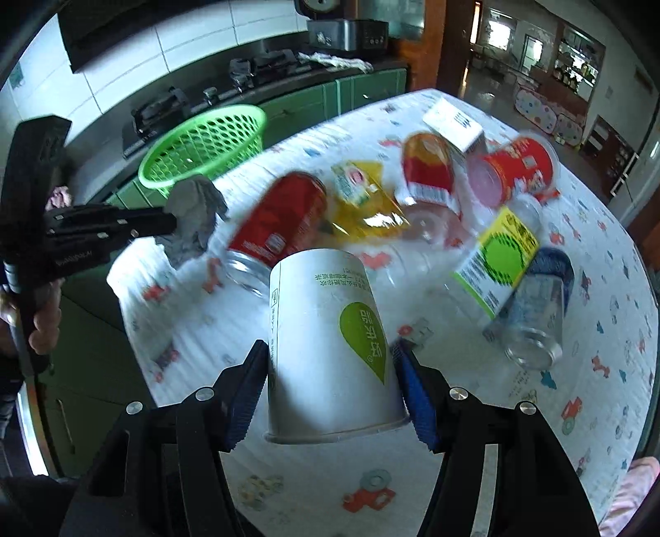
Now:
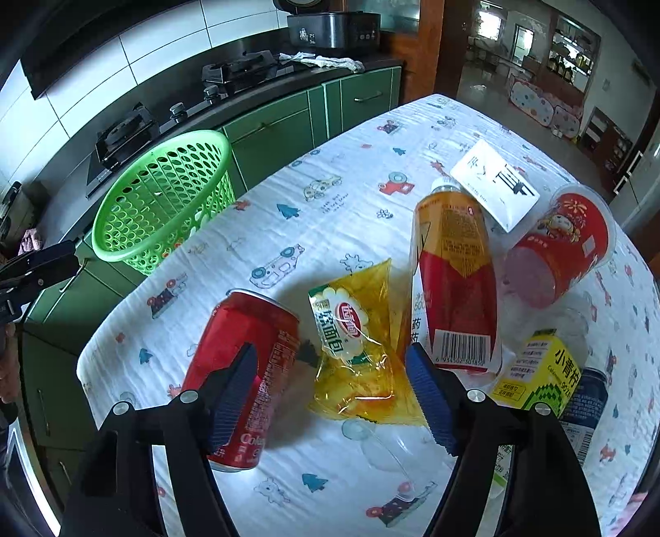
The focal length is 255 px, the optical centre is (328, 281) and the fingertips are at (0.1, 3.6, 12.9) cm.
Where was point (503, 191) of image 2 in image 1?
[457, 127]
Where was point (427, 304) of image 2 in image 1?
[406, 177]
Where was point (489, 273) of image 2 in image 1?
[447, 165]
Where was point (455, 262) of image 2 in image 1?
[423, 159]
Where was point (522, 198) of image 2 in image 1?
[470, 129]
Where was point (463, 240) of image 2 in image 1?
[429, 151]
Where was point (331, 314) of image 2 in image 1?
[344, 176]
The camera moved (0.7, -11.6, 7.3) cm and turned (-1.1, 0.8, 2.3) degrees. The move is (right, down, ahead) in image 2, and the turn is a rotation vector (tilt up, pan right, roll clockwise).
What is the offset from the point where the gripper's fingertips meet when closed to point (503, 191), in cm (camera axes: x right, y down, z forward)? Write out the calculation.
Match in image 1: (457, 127)
Lens distortion: too large to triangulate
Estimated depth ≈ 14.3 cm
Right of the camera ≈ 12.6 cm
Down from the camera ≈ -6.4 cm
From the fingertips = (right, down, depth) - fingertips = (12.6, -6.4, 14.3) - (0.1, 3.6, 12.9) = (12.5, -10.0, 1.4) cm
Would closing now pinch that exact spot? no
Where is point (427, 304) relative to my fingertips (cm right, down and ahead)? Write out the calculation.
Match in image 1: (406, 177)
Lens distortion: too large to triangulate
Estimated depth ≈ 13.7 cm
Right of the camera ≈ 5.6 cm
Down from the camera ≈ 1.3 cm
From the fingertips = (right, down, depth) - fingertips = (5.6, 1.3, 13.7) - (0.1, 3.6, 12.9) = (5.5, -2.3, 0.8) cm
Would closing now pinch that exact spot? no
